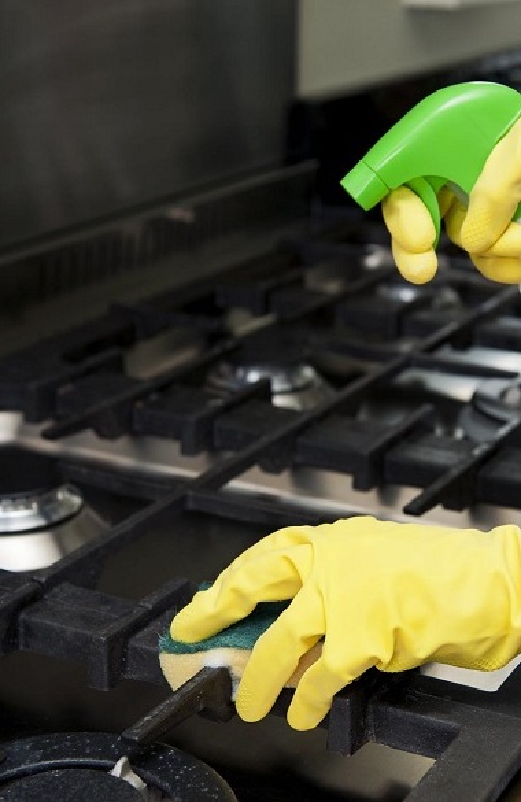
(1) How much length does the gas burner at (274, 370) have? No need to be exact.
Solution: 0.1 m.
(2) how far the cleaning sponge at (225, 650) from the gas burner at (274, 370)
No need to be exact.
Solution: 0.6 m.
